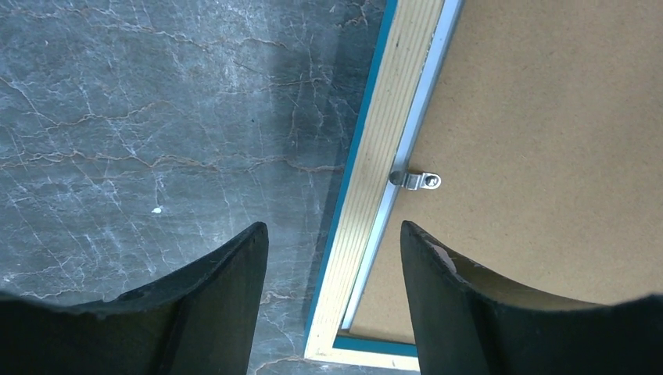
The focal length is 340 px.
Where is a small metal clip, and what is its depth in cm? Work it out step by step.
Position in the image: (417, 180)
Edges: (388, 178), (440, 183)
Size in the image = √((440 - 388)² + (183 - 178)²) = 52 px
Physical size ≈ 2.5 cm
Depth = focal length · physical size / size in the image = 340 · 2.5 / 52 = 16.3 cm
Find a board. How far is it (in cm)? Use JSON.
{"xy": [547, 117], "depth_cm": 14.0}
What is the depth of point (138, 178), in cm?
16.1
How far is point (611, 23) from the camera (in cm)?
12.1
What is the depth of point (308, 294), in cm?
20.4
